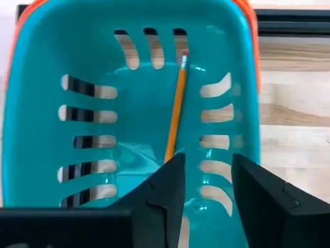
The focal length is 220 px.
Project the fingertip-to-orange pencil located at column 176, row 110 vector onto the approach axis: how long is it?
The gripper's remaining advance to be level with the orange pencil located at column 176, row 110 is 13.2 centimeters.
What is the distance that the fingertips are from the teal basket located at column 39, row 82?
From the end effector fingertips to the teal basket located at column 39, row 82 it is 14.3 centimeters.
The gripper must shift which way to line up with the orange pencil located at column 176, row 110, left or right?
To reach the orange pencil located at column 176, row 110, the hand has to go left.
